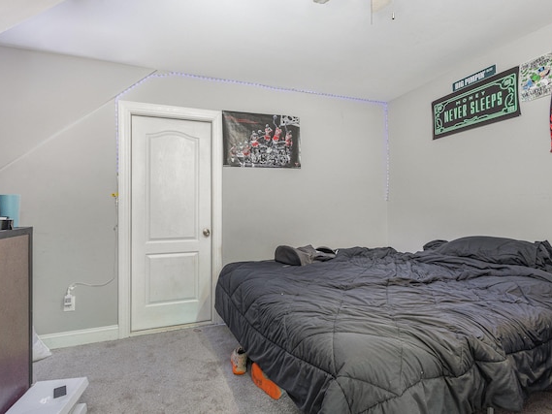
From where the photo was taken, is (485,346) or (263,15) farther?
(263,15)

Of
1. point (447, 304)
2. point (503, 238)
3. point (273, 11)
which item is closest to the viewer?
point (447, 304)

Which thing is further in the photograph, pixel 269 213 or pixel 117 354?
pixel 269 213

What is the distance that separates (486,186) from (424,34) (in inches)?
53.6

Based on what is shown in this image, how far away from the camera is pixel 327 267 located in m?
2.43

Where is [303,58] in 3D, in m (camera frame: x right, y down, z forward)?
(0.23, -1.29, 2.59)

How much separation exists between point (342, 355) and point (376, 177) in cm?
291

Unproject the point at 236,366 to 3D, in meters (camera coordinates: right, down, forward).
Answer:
(-0.27, 1.05, 1.97)

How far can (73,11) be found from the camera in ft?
6.25

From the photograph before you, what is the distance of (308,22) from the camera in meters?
2.09

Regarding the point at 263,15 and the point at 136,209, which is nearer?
the point at 263,15

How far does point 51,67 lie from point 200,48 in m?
1.22

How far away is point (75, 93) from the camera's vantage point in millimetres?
2457

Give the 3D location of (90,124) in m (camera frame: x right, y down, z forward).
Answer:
(-1.59, -0.71, 2.52)

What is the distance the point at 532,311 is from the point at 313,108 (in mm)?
2619

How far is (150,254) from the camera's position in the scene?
2.77 metres

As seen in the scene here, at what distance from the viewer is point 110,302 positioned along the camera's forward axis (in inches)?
101

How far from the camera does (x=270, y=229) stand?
124 inches

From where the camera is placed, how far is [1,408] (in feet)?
4.32

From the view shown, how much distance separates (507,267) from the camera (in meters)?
2.03

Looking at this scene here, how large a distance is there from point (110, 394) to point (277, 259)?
5.13 feet

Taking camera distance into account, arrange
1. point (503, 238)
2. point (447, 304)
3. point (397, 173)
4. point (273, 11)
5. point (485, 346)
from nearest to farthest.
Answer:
point (485, 346)
point (447, 304)
point (273, 11)
point (503, 238)
point (397, 173)

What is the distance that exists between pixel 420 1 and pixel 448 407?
7.20ft
